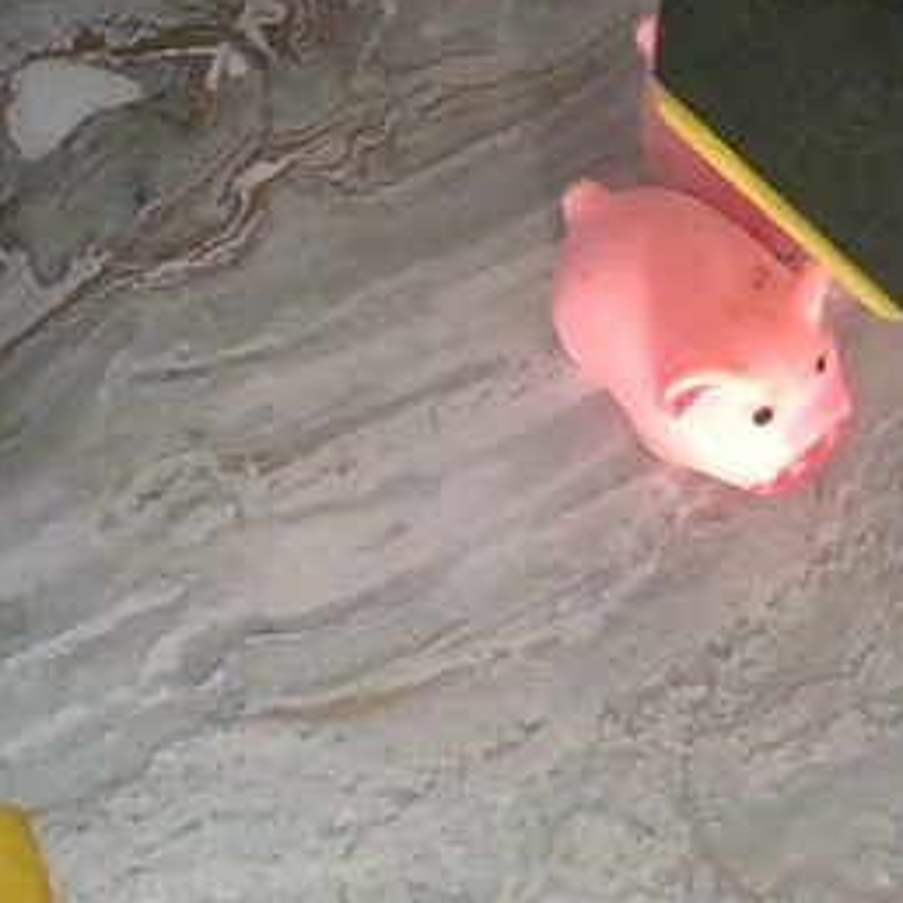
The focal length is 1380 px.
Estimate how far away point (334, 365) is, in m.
0.21
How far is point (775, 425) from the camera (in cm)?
18.5
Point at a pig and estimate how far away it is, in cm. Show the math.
Location: (691, 323)
Edges: (562, 262), (849, 423)
Size in the image = √((849 - 562)² + (423 - 262)²) = 329 px
True size ≈ 4.6 cm
Depth = focal length × true size / size in the image = 1380 × 4.6 / 329 = 19.3 cm
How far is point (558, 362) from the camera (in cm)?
21.0
